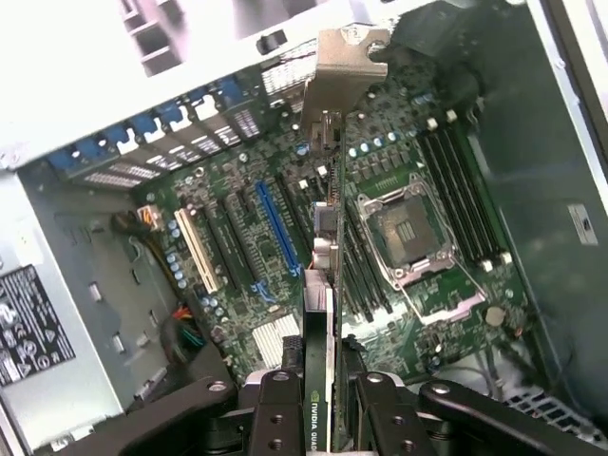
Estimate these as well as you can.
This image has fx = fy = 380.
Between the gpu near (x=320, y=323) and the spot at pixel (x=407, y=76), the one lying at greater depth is the spot at pixel (x=407, y=76).
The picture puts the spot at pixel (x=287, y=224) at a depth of 371mm.
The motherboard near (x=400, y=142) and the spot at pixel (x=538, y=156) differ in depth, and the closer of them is the spot at pixel (x=538, y=156).
